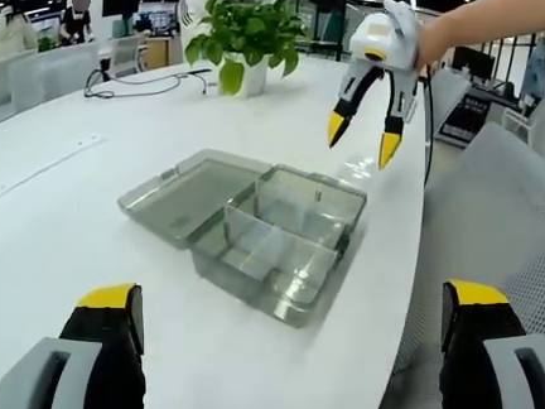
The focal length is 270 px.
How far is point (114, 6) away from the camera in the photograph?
2.281 meters

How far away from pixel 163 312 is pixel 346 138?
455mm

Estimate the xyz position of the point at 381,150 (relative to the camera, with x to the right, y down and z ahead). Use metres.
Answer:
(0.134, -0.064, 0.301)

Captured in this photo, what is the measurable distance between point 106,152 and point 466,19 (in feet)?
2.008

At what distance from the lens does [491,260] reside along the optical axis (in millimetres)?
187

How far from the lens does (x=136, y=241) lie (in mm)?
261

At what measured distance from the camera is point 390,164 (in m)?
0.437

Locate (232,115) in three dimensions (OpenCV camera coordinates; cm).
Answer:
(-9.2, -19.9, 57.3)

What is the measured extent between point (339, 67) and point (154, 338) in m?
1.582

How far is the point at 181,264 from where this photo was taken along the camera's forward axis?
0.245m

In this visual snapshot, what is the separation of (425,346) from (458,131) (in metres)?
3.031

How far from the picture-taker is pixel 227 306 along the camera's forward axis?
21.4 cm

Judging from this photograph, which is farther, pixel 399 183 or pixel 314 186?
pixel 399 183

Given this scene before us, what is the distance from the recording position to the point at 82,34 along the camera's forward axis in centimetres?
234.4

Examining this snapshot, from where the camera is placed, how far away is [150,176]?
0.360 metres

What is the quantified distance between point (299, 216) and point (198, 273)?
0.135m

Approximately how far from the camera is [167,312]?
0.202 metres

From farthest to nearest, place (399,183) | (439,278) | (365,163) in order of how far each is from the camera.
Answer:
(365,163), (399,183), (439,278)

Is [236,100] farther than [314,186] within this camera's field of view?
Yes

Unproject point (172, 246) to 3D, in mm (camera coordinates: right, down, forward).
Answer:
(-104, 46, 261)

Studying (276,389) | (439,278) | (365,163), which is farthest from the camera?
(365,163)

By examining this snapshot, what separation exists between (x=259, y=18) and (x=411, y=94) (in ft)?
1.620

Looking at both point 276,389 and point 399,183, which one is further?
point 399,183
